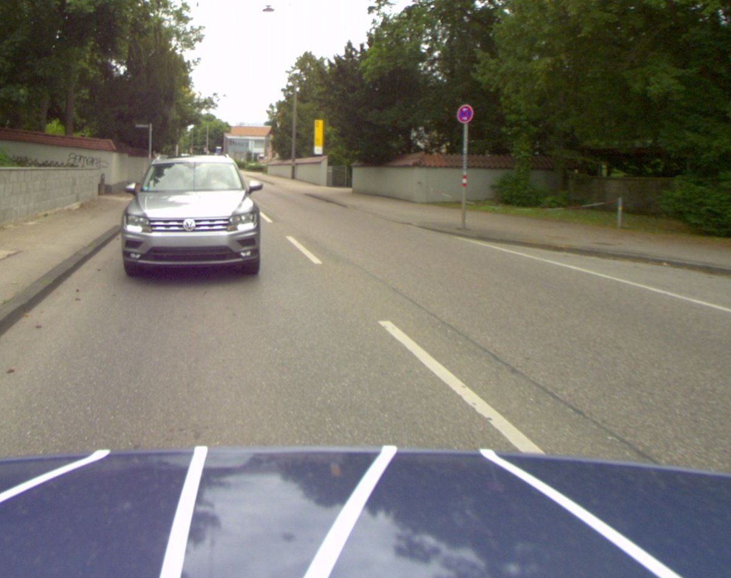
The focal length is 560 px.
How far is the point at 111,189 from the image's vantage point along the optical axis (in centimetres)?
2097

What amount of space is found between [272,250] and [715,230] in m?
10.3

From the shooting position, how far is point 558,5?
508 inches

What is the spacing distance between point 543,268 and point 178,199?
6.22 m

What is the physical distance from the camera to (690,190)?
48.9ft

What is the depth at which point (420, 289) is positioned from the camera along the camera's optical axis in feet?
25.4

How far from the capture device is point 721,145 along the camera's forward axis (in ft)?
47.2

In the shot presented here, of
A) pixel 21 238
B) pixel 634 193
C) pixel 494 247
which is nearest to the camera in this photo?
pixel 21 238

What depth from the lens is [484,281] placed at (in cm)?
899

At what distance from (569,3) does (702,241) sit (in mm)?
6224

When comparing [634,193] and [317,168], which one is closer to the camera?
[634,193]

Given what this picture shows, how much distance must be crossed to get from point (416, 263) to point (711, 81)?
9.92m

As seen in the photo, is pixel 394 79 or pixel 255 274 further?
pixel 394 79

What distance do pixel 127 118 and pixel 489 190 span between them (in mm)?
15863

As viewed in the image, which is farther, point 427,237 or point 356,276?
point 427,237

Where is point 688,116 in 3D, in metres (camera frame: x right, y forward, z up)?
(7.22, 15.21, 4.21)

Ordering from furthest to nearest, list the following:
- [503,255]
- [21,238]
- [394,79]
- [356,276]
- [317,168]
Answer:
[317,168], [394,79], [503,255], [21,238], [356,276]

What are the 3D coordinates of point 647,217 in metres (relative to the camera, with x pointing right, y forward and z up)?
(8.70, 21.56, 2.58)

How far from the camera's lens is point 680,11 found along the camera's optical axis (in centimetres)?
1481

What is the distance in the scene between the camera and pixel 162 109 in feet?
73.0

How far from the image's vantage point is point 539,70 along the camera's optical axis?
1365 cm

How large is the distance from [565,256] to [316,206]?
11265 mm

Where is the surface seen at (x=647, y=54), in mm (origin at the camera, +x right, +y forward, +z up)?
(6318, 14597, 5572)
